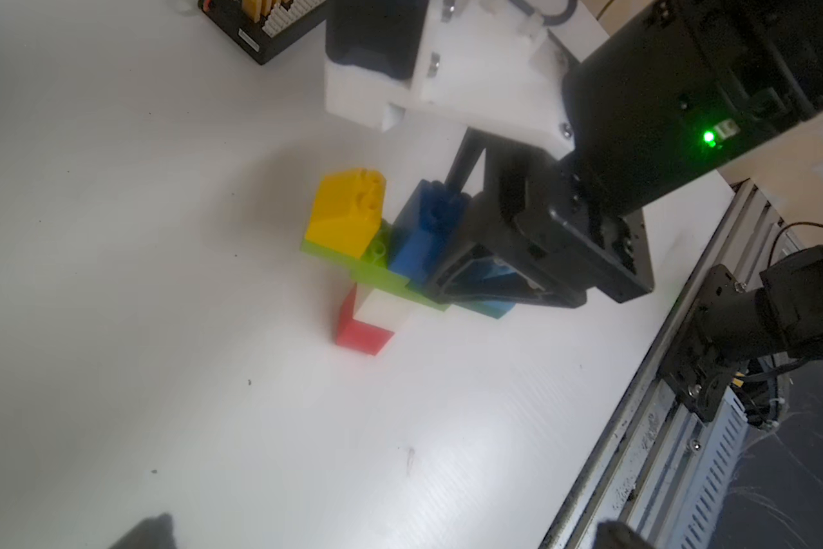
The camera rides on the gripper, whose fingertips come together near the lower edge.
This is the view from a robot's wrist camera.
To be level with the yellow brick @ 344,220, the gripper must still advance 0.166 m.
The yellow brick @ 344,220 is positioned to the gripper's left.
